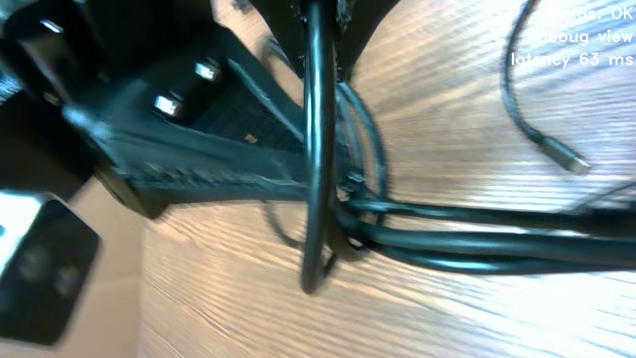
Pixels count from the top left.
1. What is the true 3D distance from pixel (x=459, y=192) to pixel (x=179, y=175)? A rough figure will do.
21 cm.
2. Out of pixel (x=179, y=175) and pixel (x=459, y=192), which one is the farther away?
Pixel (x=459, y=192).
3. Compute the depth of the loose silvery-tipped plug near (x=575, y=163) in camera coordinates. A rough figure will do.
20 cm.
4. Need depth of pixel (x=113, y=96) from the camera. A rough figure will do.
10 cm.
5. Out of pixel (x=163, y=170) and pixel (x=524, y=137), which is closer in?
Pixel (x=163, y=170).
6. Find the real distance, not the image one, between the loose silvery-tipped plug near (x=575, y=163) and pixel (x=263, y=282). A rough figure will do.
35 cm.
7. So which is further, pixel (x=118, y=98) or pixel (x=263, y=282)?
Pixel (x=263, y=282).
